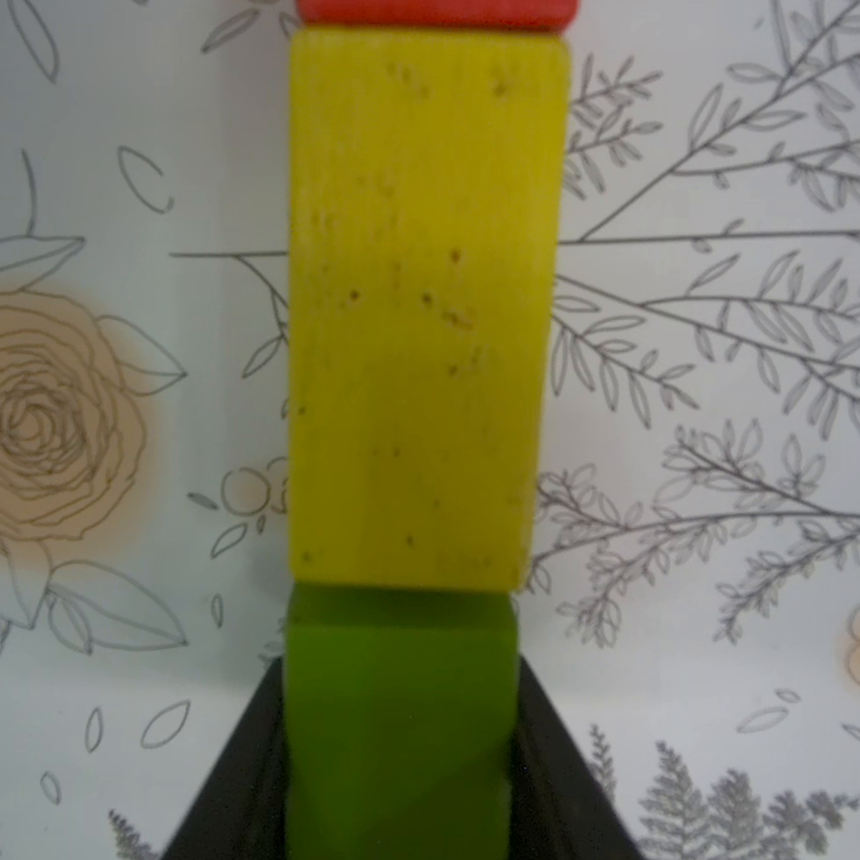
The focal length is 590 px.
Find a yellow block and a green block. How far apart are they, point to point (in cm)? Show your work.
Yellow block: at (388, 235), depth ≈ 6.4 cm
Green block: at (400, 661), depth ≈ 7.1 cm
Gap in the image plane ≈ 4.7 cm
Depth gap = 7.1 − 6.4 = 0.7 cm
Straight-line distance = √(gap in the image plane² + depth gap²) = √(4.7² + 0.7²) = 4.8 cm
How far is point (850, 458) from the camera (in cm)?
9.9
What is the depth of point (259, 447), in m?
0.10
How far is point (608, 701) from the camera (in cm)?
10.8
